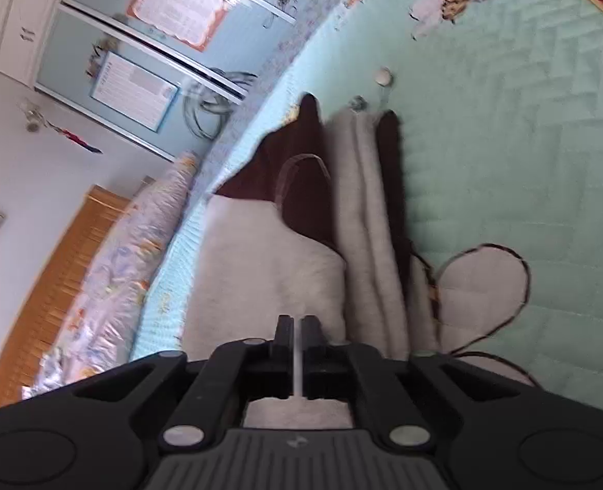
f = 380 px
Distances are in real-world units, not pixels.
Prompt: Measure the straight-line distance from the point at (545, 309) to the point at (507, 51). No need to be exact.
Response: They're about 15 cm apart.

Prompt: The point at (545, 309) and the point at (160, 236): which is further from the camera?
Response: It would be the point at (160, 236).

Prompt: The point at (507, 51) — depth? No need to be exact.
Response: Approximately 18 cm.

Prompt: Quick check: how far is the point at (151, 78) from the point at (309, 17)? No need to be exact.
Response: About 177 cm apart.

